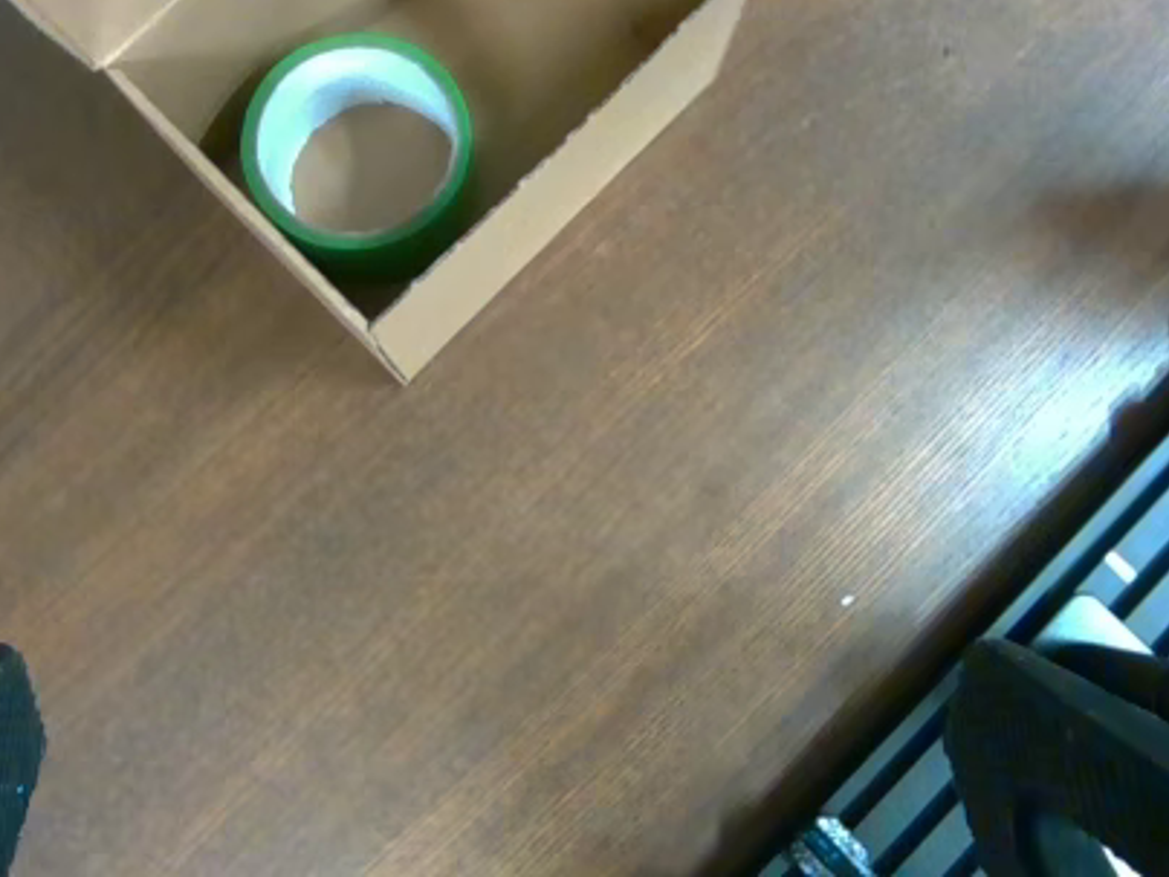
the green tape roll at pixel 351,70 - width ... 9 centimeters
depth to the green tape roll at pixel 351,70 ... 38 centimeters
